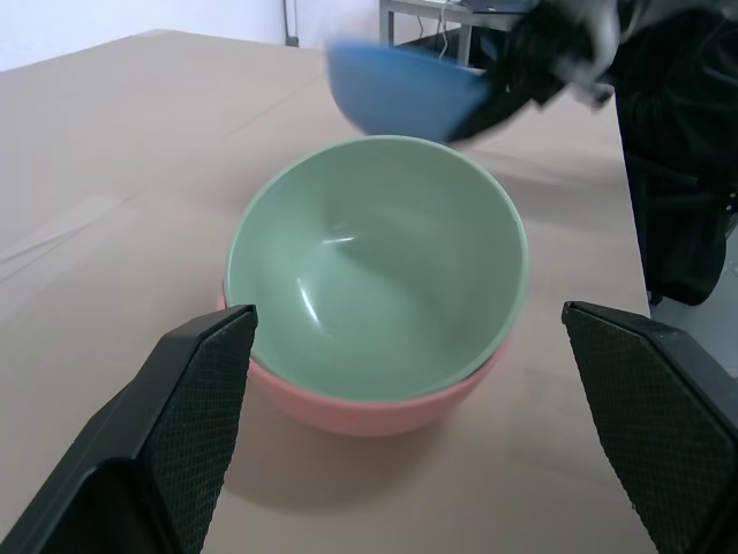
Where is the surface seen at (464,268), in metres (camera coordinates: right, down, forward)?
(0.047, -0.005, 0.228)

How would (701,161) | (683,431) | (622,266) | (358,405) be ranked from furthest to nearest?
(701,161), (622,266), (358,405), (683,431)

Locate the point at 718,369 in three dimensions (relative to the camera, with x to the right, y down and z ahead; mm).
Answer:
(51, 13, 66)

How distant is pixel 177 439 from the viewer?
2.49 inches

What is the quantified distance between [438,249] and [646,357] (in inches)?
6.64

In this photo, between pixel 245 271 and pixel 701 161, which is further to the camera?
pixel 701 161

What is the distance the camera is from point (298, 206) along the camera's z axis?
235 millimetres

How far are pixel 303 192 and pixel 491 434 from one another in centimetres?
15.4

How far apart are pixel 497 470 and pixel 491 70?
25.5 cm

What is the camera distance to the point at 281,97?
24.03 inches

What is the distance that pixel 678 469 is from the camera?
6.4cm

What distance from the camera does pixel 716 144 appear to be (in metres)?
0.84

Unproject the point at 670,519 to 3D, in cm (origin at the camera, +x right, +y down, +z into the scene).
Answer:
(4.5, 3.6, 6.7)

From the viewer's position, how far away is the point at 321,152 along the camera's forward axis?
228 mm

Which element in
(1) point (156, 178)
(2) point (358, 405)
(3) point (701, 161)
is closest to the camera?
(2) point (358, 405)

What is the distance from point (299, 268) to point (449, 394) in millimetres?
107

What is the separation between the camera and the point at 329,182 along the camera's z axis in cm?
23.9

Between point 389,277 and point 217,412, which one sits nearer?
point 217,412

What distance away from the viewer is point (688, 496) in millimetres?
63

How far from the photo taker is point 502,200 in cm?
20.7

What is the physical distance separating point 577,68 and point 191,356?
0.997 ft

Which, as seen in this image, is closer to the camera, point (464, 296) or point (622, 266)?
point (464, 296)

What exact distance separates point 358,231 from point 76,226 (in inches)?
10.39
